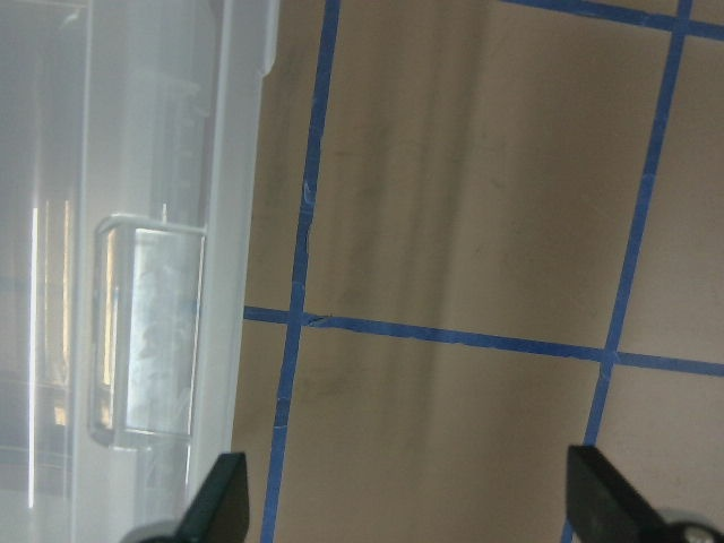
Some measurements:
Please tell me the depth of the point at <636, 175> as seen from the camera. A rough figure will do.
Answer: 15 inches
Distance of the point at <498, 315> from the lens? A rough figure will do.
Answer: 15 inches
Could you work out the distance between the point at <498, 315> and the point at <43, 243>? A rough figure will do.
Answer: 12 inches
Distance of the point at <408, 230> from the lens? A rough figure will do.
Answer: 15 inches
what depth is the point at <43, 243> at
A rough figure will do.
Answer: 13 inches
what is distance of the point at <49, 33> to the camera
A rough figure will do.
Answer: 13 inches
